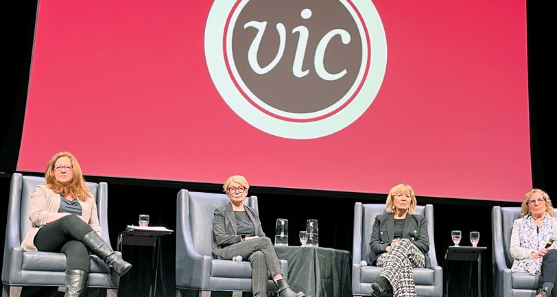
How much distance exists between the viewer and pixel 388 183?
17.4 ft

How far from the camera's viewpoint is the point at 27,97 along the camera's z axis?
471 cm

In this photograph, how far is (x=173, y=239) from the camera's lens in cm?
551

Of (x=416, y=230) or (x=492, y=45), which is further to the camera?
(x=492, y=45)

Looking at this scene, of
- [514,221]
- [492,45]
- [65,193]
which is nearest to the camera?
[65,193]

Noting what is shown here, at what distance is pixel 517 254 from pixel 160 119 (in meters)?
2.56

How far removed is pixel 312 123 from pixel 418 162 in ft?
2.85

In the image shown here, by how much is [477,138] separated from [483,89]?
1.33ft

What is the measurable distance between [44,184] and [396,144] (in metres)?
2.63

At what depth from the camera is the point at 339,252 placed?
4535mm

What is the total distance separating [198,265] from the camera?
13.3ft

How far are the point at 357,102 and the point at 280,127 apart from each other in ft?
2.10

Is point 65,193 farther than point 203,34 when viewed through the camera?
No

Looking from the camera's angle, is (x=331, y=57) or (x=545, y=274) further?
(x=331, y=57)

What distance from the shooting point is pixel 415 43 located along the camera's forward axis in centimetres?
554

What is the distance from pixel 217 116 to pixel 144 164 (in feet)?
2.10

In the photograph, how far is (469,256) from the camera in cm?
449

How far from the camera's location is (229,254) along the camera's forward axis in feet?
13.6

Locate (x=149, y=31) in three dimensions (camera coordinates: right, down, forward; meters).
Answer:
(-0.91, -0.82, 5.01)

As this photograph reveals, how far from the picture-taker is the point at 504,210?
4.85 meters

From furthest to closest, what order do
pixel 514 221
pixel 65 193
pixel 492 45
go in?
pixel 492 45 → pixel 514 221 → pixel 65 193

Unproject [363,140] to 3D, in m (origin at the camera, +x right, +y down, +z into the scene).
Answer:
(0.64, -0.06, 5.34)

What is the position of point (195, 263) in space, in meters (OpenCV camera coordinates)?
(-0.49, 0.67, 4.10)
